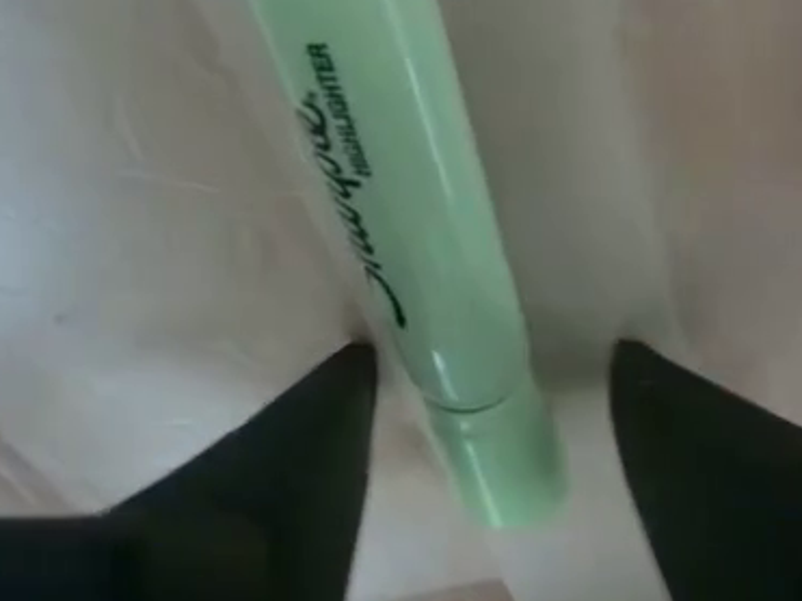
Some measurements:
<question>Need the left-right offset of the yellow-green marker at pixel (426, 262) wrt the fingertips.</question>
<answer>left by 10 mm</answer>
<question>Give the up/down error between the gripper's forward axis and the yellow-green marker at pixel (426, 262), measured in the wrist camera view.</question>
<answer>up by 27 mm</answer>
<question>i need the depth for the yellow-green marker at pixel (426, 262)</question>
<answer>75 mm</answer>
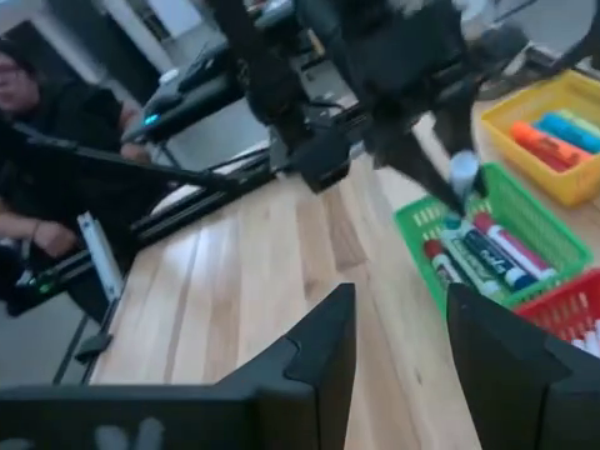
<question>Need the left-right offset of the yellow basket at pixel (586, 125) wrt the fingertips.</question>
<answer>right by 223 mm</answer>
<question>Give the up/down error between the gripper's forward axis and the yellow basket at pixel (586, 125), measured in the wrist camera view.</question>
<answer>up by 6 mm</answer>
<question>i need the depth for the yellow basket at pixel (586, 125)</question>
<answer>422 mm</answer>
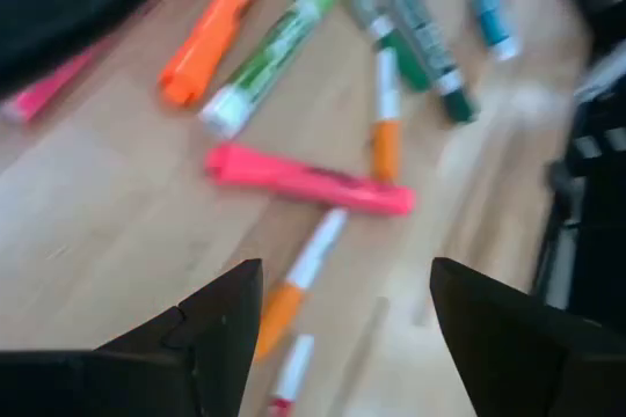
<question>Need the left-right offset of the orange-and-white marker at pixel (296, 279) wrt the fingertips.</question>
<answer>left by 20 mm</answer>
<question>Give the up/down error between the gripper's forward axis and the fat pink marker at pixel (310, 183), measured in the wrist camera view.</question>
<answer>up by 5 mm</answer>
<question>i need the depth for the fat pink marker at pixel (310, 183)</question>
<answer>188 mm</answer>
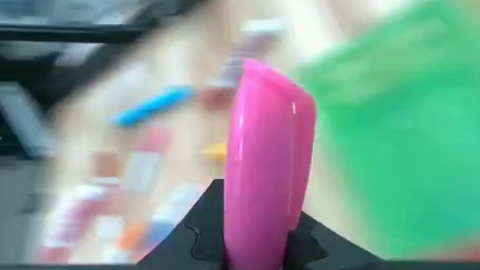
<question>Give the up/down error between the gripper's forward axis and the pink marker at pixel (269, 167), measured in the wrist camera view.</question>
<answer>up by 27 mm</answer>
<question>i need the depth for the pink marker at pixel (269, 167)</question>
<answer>63 mm</answer>
